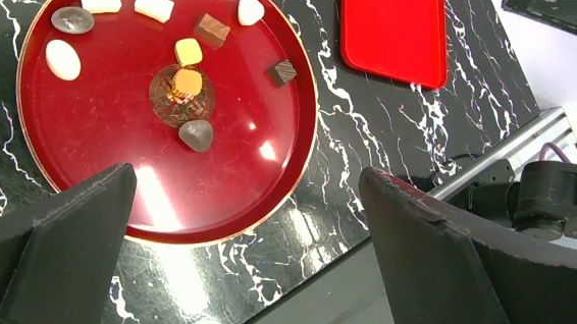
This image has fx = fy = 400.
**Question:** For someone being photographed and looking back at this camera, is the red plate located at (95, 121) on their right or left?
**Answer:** right

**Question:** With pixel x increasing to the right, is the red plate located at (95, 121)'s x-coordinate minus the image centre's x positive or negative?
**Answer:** negative

